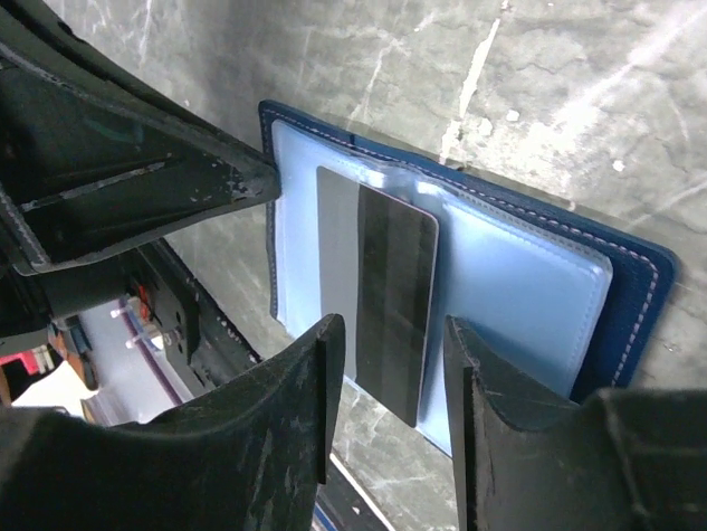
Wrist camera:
how much further forward from fingertips to the grey credit card located at (379,234)
Answer in a sentence.
=> To be level with the grey credit card located at (379,234), the gripper must still advance 1.1 inches.
Is the card holder located at (556,284) leftwards compared to the claw? (Y/N)
=> N
Please report the distance between the lens and the grained navy cover located at (642,259). Answer in a sentence.
=> Looking through the camera, the grained navy cover located at (642,259) is about 4.3 inches away.
Is the target, the grained navy cover located at (642,259), left or right of where the fingers are? Answer in a sentence.
=> Relative to the gripper, the grained navy cover located at (642,259) is on the right.
